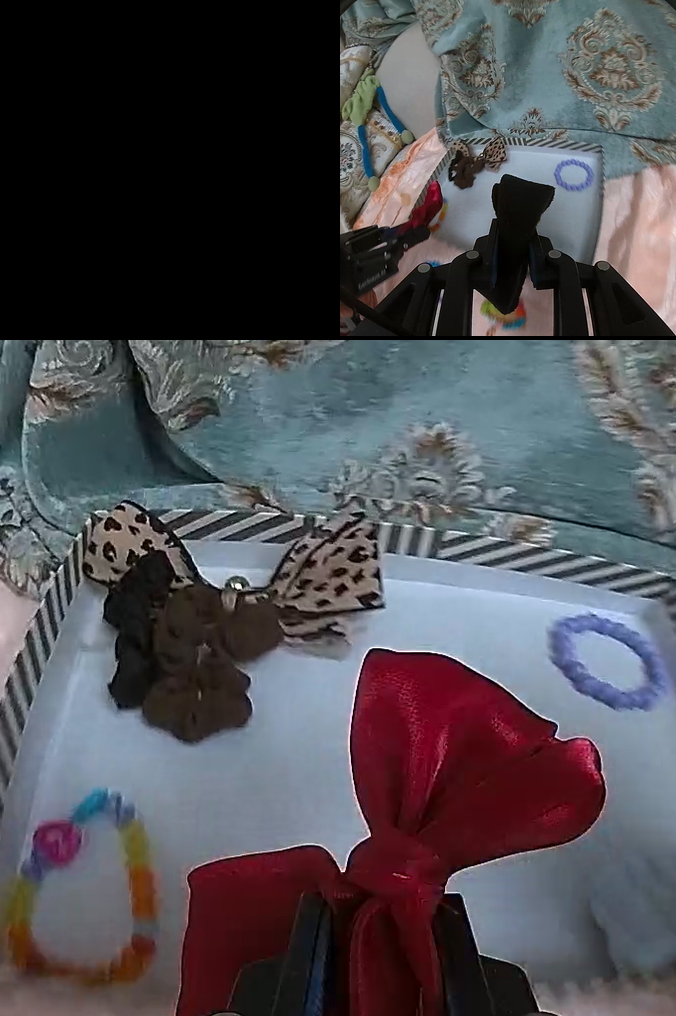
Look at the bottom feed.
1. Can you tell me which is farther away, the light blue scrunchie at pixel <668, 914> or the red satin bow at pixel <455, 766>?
The light blue scrunchie.
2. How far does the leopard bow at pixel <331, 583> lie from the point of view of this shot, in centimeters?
About 29.0 centimeters.
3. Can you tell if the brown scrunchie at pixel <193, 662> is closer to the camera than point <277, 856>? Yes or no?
No.
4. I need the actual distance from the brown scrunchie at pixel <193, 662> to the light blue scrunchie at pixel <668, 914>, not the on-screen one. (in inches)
About 8.0 inches.
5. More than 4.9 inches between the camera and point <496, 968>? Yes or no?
No.
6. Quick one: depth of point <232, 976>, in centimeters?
About 10.5 centimeters.
